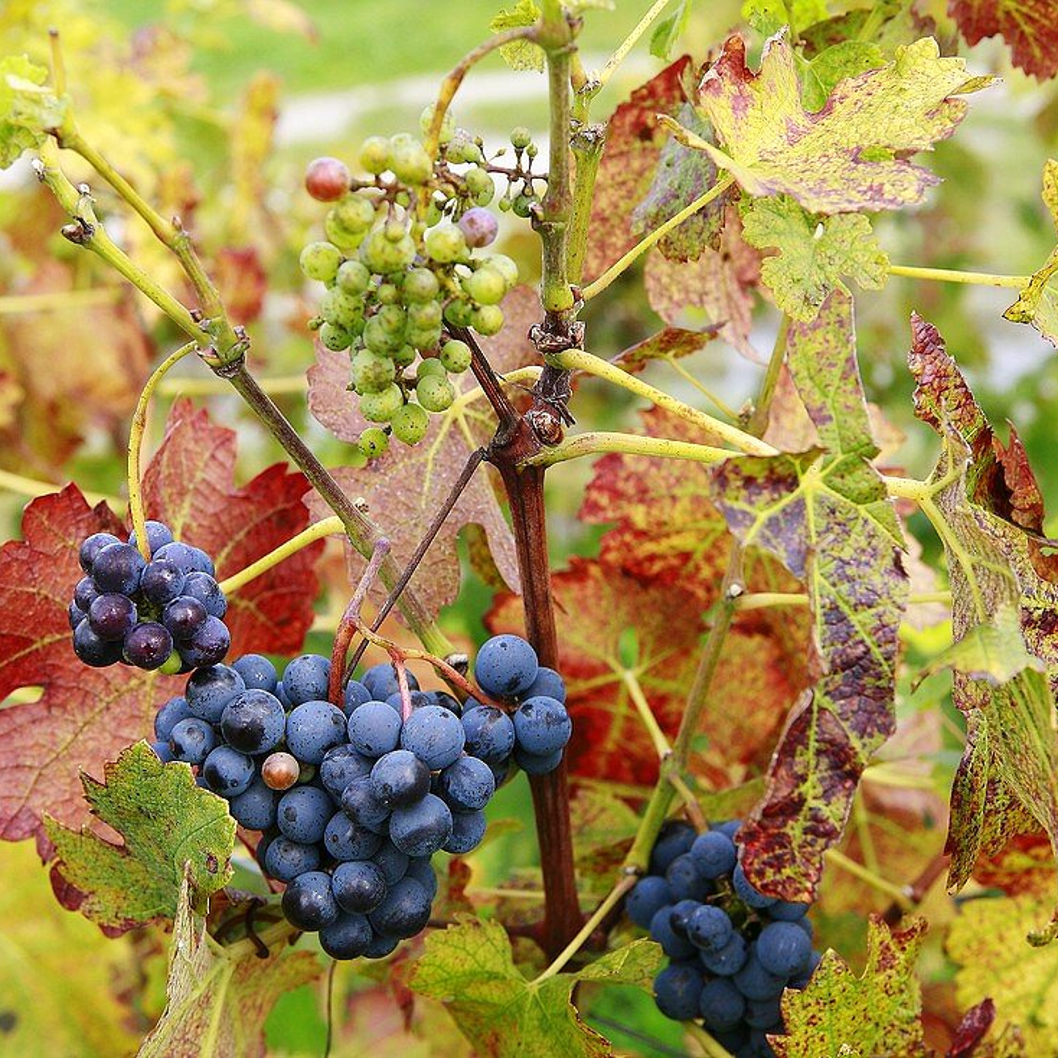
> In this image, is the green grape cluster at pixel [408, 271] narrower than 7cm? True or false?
true
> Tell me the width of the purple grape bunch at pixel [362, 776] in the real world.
9.3cm
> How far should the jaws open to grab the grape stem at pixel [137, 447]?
0.3cm
